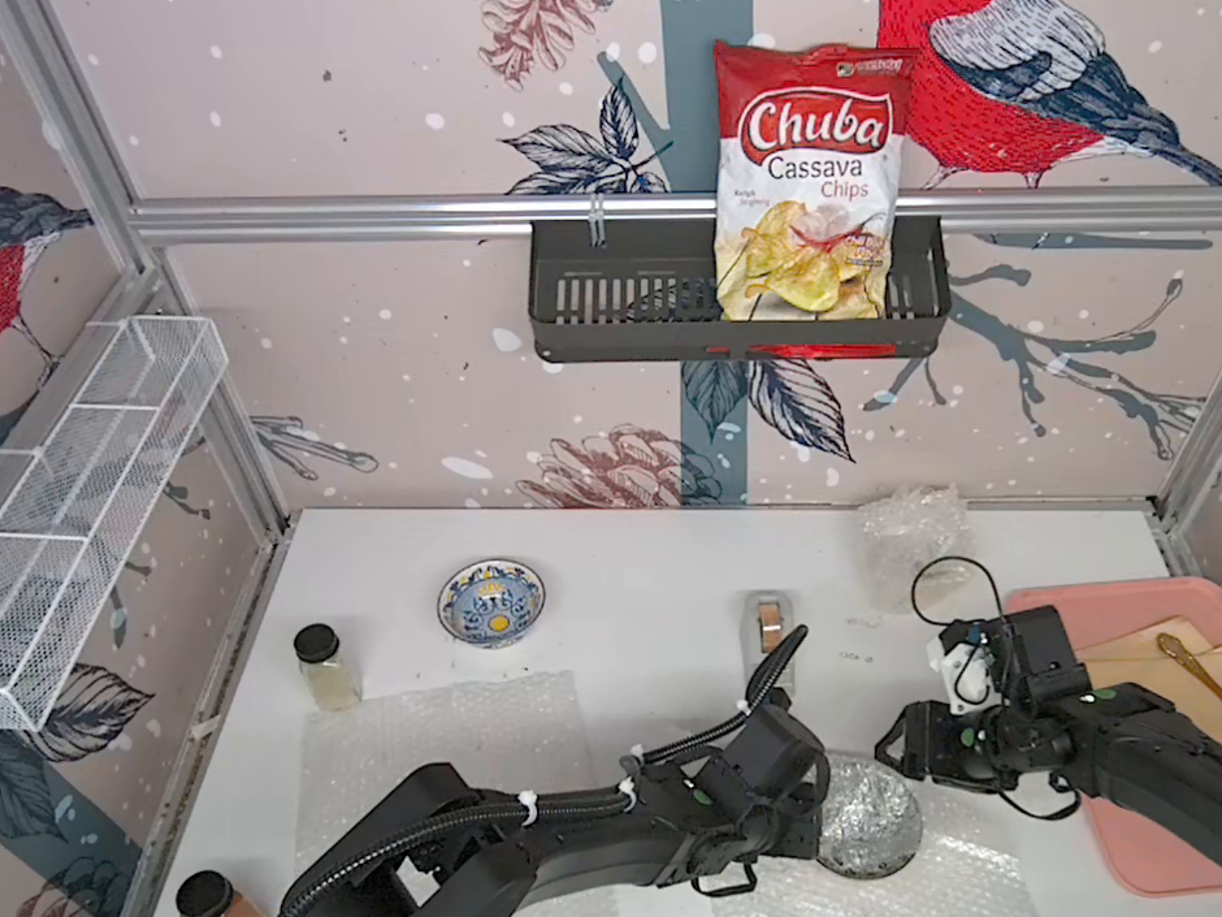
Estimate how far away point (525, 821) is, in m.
0.53
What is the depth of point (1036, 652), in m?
0.72
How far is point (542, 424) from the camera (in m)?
1.18
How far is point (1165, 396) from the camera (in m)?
1.16
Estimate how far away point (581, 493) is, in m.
1.26
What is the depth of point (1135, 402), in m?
1.16
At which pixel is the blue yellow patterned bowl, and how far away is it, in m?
(486, 602), 1.119 m
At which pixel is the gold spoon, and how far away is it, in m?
(1166, 641), 1.079 m
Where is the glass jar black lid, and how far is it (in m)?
(333, 688), 1.021 m
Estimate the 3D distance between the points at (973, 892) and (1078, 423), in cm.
61.5
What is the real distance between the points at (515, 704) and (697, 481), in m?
0.40
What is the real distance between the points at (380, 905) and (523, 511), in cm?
81.4
